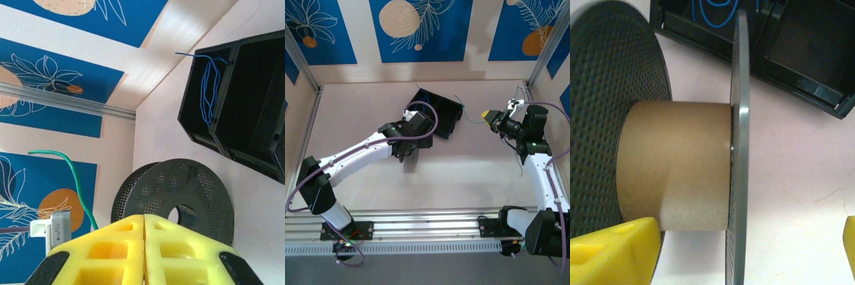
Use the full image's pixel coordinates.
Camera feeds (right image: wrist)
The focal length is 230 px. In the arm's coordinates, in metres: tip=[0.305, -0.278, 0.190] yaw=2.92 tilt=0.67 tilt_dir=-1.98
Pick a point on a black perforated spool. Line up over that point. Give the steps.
Black perforated spool: at (610, 118)
Spot straight below the gripper: (751, 228)
Offset right in the picture ~ -0.067 m
Offset up in the picture ~ 0.051 m
Picture right, in the arm's axes = (cos(yaw), sin(yaw)) = (cos(2.92), sin(2.92)) = (-0.976, 0.220)
Picture up, in the arm's axes = (-sin(yaw), cos(yaw)) = (-0.220, -0.976)
Move = offset right * picture right + offset up * picture up = -0.067 * (-0.976, 0.220) + 0.051 * (-0.220, -0.976) = (0.054, -0.065) m
Target = tip + move = (0.305, -0.278) + (0.054, -0.065) = (0.359, -0.343) m
Distance to move = sqrt(0.054**2 + (-0.065)**2) = 0.085 m
Lined up before moving (within 0.02 m)? 0.085 >= 0.02, so no
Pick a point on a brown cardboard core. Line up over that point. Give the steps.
Brown cardboard core: at (676, 166)
Spot straight below the gripper: (751, 228)
Offset right in the picture ~ -0.035 m
Offset up in the picture ~ 0.028 m
Picture right, in the arm's axes = (cos(yaw), sin(yaw)) = (cos(2.92), sin(2.92)) = (-0.976, 0.220)
Picture up, in the arm's axes = (-sin(yaw), cos(yaw)) = (-0.220, -0.976)
Move = offset right * picture right + offset up * picture up = -0.035 * (-0.976, 0.220) + 0.028 * (-0.220, -0.976) = (0.028, -0.035) m
Target = tip + move = (0.305, -0.278) + (0.028, -0.035) = (0.333, -0.313) m
Distance to move = sqrt(0.028**2 + (-0.035)**2) = 0.045 m
Lined up before moving (within 0.02 m)? 0.045 >= 0.02, so no
